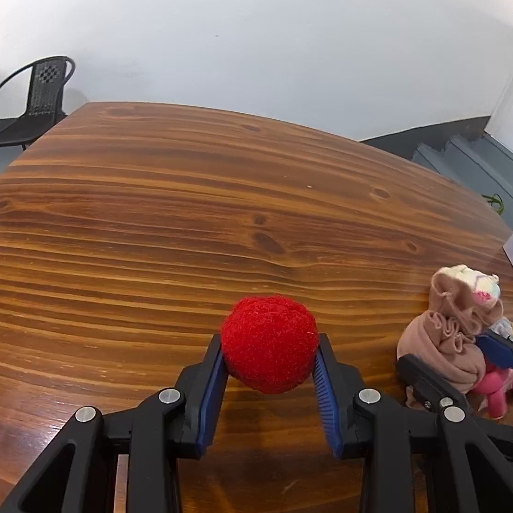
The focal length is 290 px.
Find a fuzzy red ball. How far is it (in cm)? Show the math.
Location: (269, 336)
Edges: (221, 348), (318, 341)
Size in pixels = sqrt((318 - 221)**2 + (348 - 341)**2) = 97 px
True size ~ 3.8 cm
Depth = focal length * true size / size in pixels = 290 * 3.8 / 97 = 11.4 cm
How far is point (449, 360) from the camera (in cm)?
14.0
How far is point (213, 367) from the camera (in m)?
0.097
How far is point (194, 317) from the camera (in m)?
0.169
